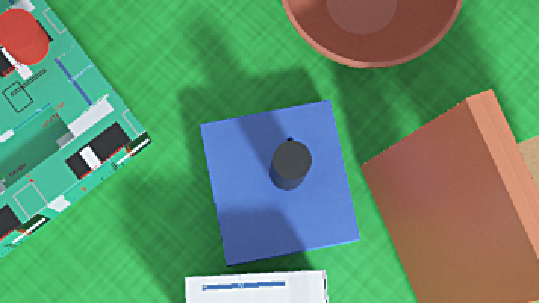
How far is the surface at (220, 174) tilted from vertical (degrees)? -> 90°
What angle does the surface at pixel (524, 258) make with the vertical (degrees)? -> 17°
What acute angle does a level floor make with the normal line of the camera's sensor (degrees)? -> 80°
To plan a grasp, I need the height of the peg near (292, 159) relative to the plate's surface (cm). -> 6.0 cm
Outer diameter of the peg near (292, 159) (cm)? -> 2.7 cm
